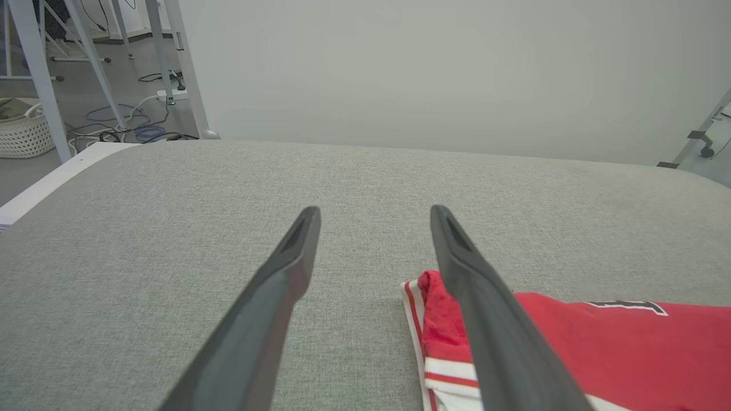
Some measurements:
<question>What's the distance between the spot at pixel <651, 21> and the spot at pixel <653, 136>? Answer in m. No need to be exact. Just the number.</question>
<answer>0.28</answer>
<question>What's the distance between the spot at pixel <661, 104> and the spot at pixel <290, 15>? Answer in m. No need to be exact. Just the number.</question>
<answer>0.82</answer>
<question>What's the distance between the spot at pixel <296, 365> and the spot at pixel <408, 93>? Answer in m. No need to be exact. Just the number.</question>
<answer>0.56</answer>
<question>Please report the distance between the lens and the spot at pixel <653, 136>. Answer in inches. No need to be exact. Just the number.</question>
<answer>25</answer>
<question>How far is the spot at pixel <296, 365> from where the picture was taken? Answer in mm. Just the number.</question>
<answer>176</answer>
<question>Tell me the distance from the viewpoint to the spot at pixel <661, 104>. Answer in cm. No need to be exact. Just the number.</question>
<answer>59</answer>
